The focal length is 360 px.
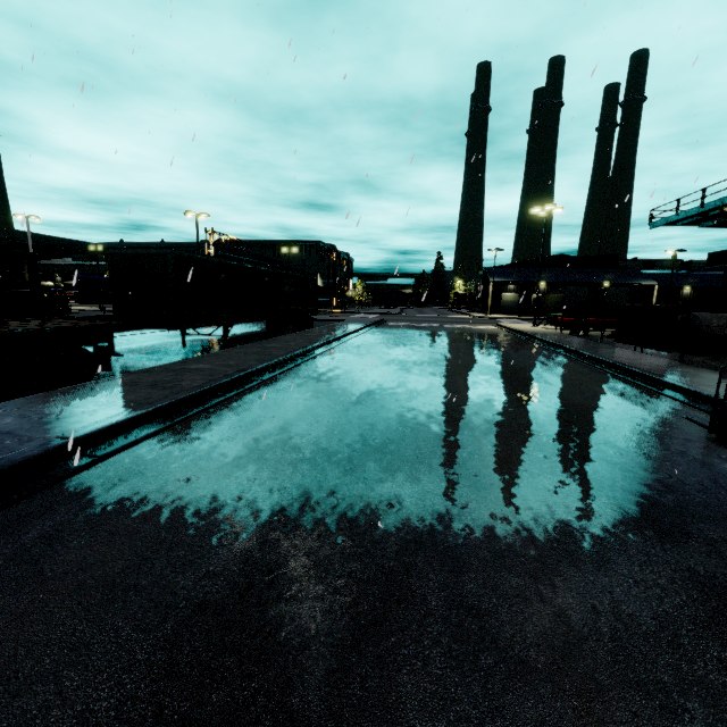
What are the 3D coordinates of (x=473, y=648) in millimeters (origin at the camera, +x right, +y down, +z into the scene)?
(743, 1930, 2465)

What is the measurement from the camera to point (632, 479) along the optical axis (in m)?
4.91

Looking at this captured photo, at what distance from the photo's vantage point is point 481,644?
2.49 metres

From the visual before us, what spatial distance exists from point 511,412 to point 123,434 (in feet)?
23.8

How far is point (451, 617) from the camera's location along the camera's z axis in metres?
2.70

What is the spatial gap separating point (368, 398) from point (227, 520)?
5106 mm

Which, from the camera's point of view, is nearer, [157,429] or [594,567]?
[594,567]

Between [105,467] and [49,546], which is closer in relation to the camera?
[49,546]

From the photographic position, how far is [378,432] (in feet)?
21.0

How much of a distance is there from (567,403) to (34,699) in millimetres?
9388

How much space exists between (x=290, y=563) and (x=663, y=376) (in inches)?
482

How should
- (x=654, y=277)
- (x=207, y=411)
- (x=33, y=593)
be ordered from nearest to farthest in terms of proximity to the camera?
(x=33, y=593)
(x=207, y=411)
(x=654, y=277)

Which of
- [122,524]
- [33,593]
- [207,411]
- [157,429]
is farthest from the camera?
[207,411]

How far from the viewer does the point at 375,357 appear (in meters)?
14.6

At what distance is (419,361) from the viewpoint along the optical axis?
545 inches

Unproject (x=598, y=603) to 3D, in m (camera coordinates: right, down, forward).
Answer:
(1.85, 1.89, 2.86)

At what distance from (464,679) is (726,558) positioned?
303 cm

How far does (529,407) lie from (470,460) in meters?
3.61

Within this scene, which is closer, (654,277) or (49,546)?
(49,546)

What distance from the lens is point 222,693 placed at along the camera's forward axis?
214 cm

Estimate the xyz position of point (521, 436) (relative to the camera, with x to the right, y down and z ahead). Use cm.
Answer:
(278, 129, 639)

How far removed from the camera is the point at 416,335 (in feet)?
78.5

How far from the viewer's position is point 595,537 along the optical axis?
3670 mm
